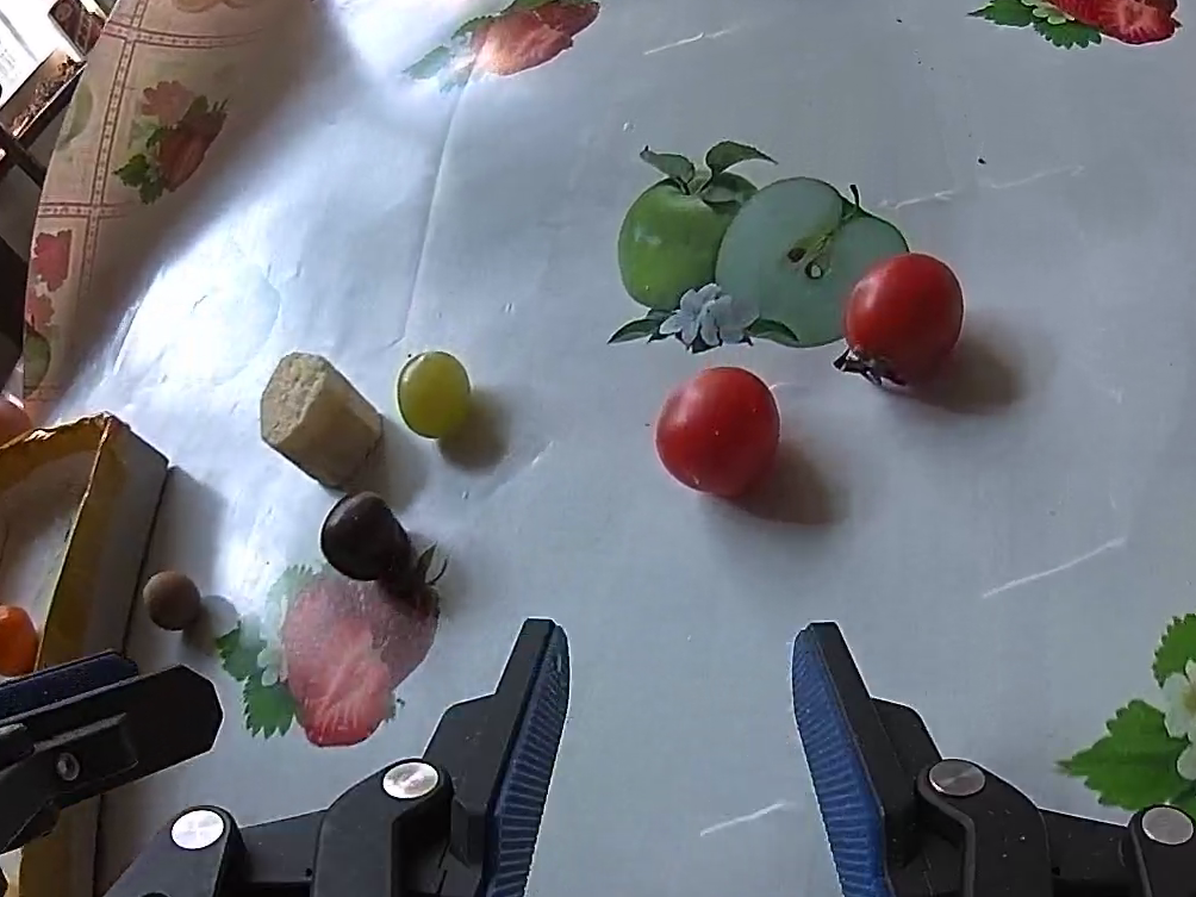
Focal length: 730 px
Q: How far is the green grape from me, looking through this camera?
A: about 212 mm
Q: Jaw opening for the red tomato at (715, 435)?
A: about 29 mm
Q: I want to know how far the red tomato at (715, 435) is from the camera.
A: about 170 mm
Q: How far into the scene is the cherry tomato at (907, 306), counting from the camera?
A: about 167 mm
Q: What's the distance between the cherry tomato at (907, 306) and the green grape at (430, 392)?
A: about 138 mm
